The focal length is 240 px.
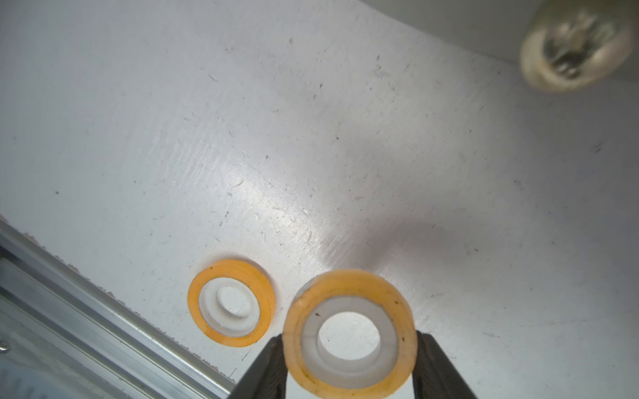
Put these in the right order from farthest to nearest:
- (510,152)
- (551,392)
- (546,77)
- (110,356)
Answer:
1. (110,356)
2. (551,392)
3. (510,152)
4. (546,77)

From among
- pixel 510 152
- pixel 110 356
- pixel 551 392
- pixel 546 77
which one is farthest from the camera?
pixel 110 356

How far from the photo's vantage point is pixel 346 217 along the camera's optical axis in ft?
0.434

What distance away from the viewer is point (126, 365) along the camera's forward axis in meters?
0.173

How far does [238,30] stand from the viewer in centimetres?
12.0

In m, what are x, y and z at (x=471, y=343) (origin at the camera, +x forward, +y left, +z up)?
(0.139, -0.095, -0.084)

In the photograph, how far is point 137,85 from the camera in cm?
13.2

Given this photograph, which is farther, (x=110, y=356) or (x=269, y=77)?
(x=110, y=356)

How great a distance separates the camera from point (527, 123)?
11.3 centimetres

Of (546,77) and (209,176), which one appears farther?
(209,176)

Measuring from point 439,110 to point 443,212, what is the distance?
0.049m

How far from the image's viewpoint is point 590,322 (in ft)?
0.419

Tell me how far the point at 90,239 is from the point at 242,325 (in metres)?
0.109

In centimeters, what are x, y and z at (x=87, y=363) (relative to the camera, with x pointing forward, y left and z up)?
(17.7, 16.9, -11.2)

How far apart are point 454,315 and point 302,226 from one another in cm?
10.5

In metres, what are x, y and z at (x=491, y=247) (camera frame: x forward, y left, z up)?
(0.127, -0.097, -0.025)

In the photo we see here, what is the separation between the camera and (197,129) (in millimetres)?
133

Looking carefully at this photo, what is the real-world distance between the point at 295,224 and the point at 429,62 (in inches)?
4.05

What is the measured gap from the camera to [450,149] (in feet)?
0.391

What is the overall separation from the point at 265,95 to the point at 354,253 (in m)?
0.094

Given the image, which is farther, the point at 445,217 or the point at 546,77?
the point at 445,217

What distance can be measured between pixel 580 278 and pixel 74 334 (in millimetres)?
328

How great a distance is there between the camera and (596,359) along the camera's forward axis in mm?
131
